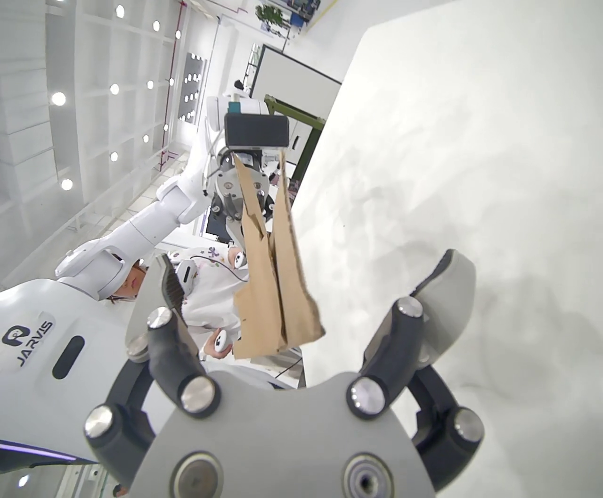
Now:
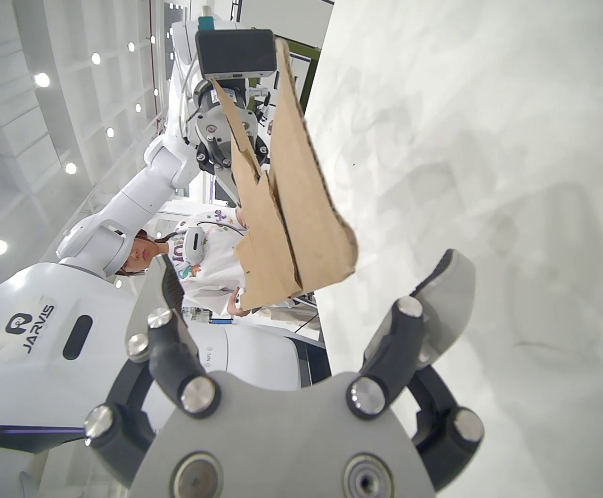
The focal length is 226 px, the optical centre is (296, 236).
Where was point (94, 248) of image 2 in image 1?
[94, 271]
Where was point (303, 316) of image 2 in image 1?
[283, 362]
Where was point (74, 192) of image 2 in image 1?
[64, 207]
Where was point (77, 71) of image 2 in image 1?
[94, 97]
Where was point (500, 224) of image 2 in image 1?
hidden
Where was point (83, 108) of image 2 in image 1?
[93, 131]
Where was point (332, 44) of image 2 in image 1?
[337, 123]
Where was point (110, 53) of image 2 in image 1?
[129, 86]
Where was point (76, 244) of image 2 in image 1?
[77, 265]
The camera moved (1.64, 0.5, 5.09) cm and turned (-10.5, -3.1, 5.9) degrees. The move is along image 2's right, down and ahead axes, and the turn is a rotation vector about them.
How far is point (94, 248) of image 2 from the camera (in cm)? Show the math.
Match in image 1: (94, 271)
Lens distortion: too large to triangulate
Depth by eye: about 47.9 cm
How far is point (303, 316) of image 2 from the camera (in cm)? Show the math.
Match in image 1: (283, 362)
Lens distortion: small
Corrected for the turn = (283, 362) rotated by (10.5, 3.1, -5.9) degrees = (306, 312)
Shift in y = 312 - 316 = -4 px, too small to triangulate
Depth by eye: about 103.7 cm
